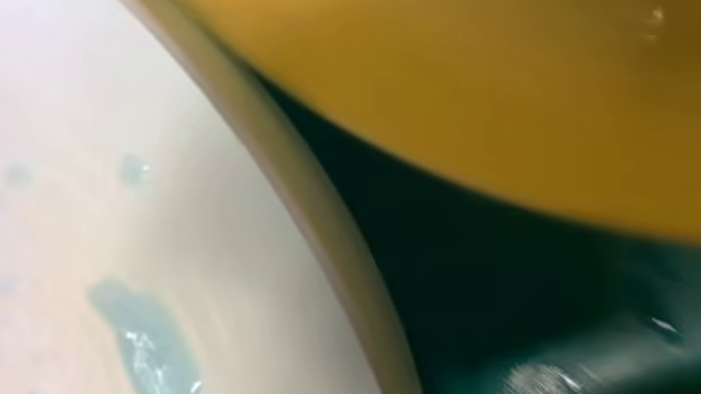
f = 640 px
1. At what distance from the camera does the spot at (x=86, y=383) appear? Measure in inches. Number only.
4.9
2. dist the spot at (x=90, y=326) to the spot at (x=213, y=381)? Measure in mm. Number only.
27
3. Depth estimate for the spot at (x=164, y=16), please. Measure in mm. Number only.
98
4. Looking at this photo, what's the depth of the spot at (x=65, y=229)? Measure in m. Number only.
0.118
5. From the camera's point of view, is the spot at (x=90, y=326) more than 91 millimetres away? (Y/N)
Y
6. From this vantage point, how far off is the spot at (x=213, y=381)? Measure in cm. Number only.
11.1
